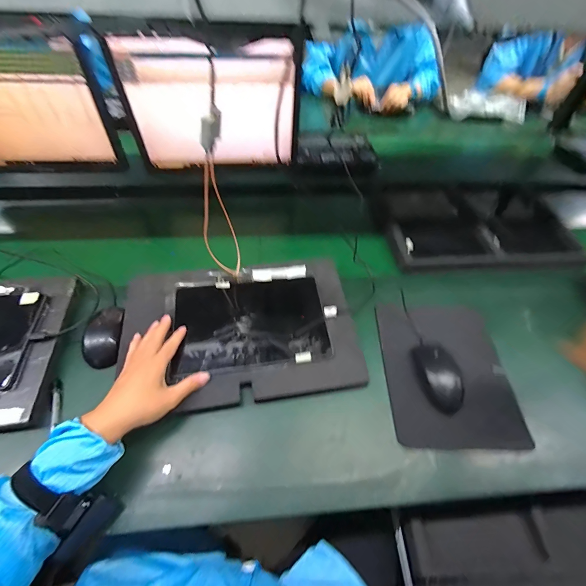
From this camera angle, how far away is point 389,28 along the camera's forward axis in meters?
1.135

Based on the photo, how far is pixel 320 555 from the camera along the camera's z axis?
0.517 metres

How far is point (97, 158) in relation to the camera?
0.727 m

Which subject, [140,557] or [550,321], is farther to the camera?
[550,321]

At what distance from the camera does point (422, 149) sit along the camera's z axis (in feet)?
3.251

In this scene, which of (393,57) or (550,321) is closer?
(550,321)

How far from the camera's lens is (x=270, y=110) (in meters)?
0.675

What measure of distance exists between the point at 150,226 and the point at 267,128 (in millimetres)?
418

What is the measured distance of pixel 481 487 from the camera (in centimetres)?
43.3

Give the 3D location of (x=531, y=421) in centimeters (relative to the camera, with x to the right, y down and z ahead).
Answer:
(40.8, 22.0, 52.9)

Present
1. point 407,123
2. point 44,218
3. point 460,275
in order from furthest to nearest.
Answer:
1. point 407,123
2. point 44,218
3. point 460,275

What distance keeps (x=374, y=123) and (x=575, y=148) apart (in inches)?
24.72

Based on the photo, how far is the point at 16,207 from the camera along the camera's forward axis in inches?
28.99

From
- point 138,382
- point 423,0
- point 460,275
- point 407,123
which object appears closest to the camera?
point 423,0

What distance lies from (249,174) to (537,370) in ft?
2.436

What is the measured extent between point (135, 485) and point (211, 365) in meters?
0.178

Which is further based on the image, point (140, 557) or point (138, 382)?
point (140, 557)

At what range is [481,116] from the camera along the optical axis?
1148mm

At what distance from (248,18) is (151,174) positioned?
0.561m

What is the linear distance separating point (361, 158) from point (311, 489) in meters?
0.820

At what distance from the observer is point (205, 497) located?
0.408m

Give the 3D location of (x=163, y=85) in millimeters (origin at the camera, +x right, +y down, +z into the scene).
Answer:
(-257, -411, 615)

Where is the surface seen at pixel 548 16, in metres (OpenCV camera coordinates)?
(0.287, -0.311, 0.348)
